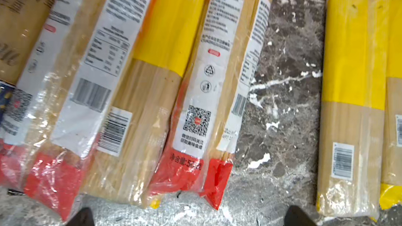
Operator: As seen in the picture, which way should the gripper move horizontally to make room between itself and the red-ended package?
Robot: right
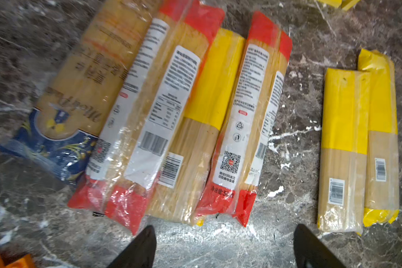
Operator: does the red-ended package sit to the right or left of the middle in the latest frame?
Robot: left
